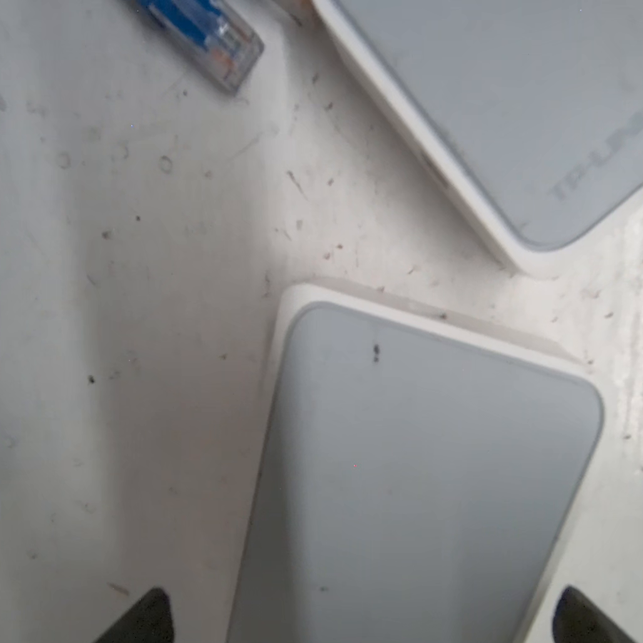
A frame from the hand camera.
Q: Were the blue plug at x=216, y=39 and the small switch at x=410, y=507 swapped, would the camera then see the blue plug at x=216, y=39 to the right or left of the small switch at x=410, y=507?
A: Right.
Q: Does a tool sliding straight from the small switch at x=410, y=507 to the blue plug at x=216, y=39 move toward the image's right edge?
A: No.
